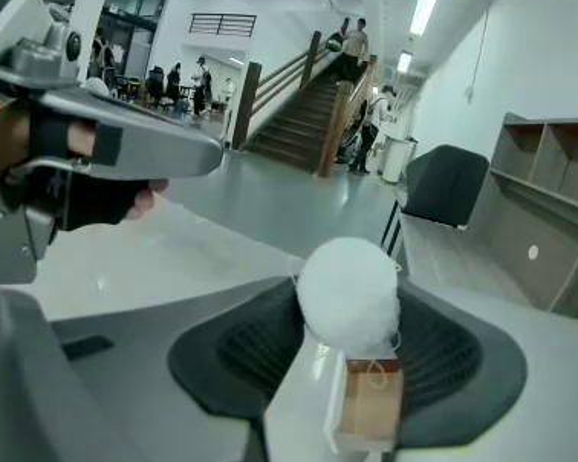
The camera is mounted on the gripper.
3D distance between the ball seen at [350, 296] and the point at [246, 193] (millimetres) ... 2079
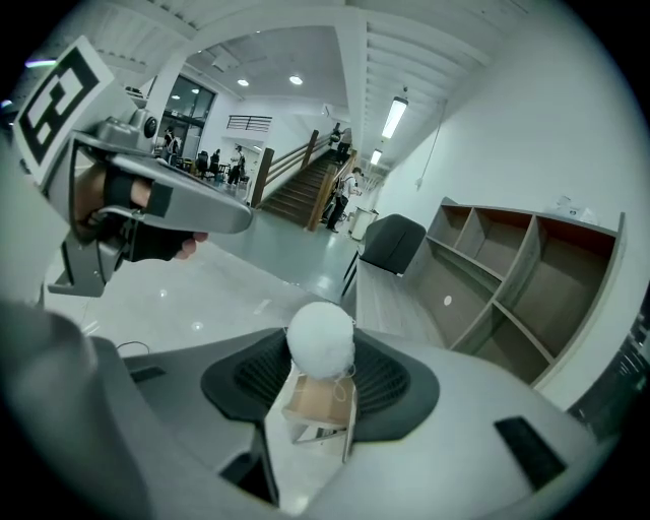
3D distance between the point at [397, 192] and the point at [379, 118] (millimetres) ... 1535
